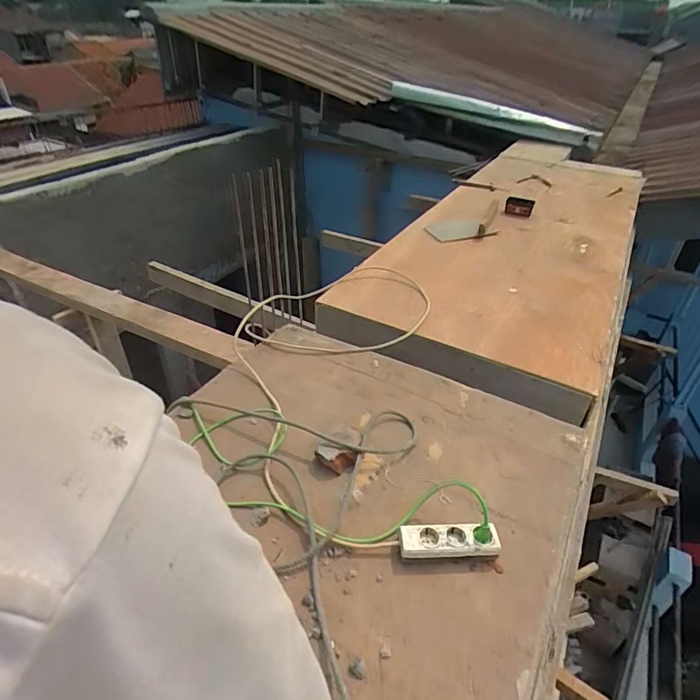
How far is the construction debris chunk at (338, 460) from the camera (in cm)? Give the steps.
Endpoints: (314, 452), (355, 462)
Actual size ≈ 9.7 cm
Size in pixels = √((355 - 314)² + (462 - 452)²) = 42 px
Focal length ≈ 460 px
Distance = focal length · actual size / size in pixels = 460 · 9.7 / 42 = 106.2 cm
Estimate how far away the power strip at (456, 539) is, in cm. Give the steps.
Endpoints: (398, 543), (500, 540)
Actual size ≈ 19.7 cm
Size in pixels = √((500 - 398)² + (543 - 540)²) = 102 px
Distance = focal length · actual size / size in pixels = 460 · 19.7 / 102 = 88.8 cm
